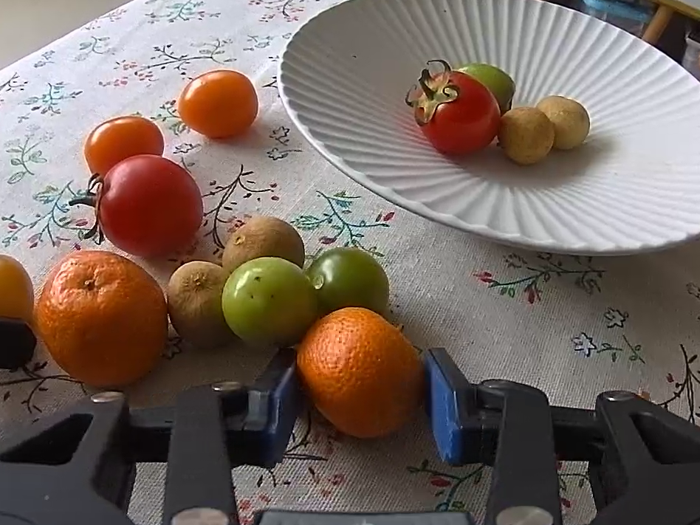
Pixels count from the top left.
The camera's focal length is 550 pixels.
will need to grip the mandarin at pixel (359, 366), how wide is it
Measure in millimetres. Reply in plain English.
Edge to edge, the mandarin at pixel (359, 366) spans 35 millimetres.

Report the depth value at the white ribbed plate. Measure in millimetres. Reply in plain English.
The depth at the white ribbed plate is 214 millimetres.

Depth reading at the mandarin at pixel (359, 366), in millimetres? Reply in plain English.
Relative to the camera, the mandarin at pixel (359, 366) sits at a depth of 128 millimetres.

